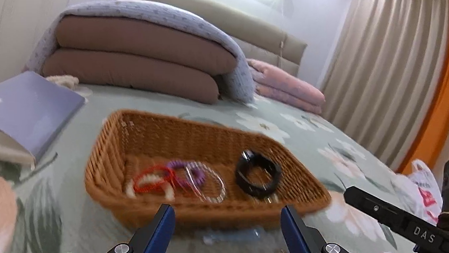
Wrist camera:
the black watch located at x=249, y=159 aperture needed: 2.4 inches.
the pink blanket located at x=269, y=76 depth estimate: 50.9 inches.
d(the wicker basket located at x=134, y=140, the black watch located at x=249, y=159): 6.7 inches.
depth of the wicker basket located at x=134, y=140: 11.0 inches.
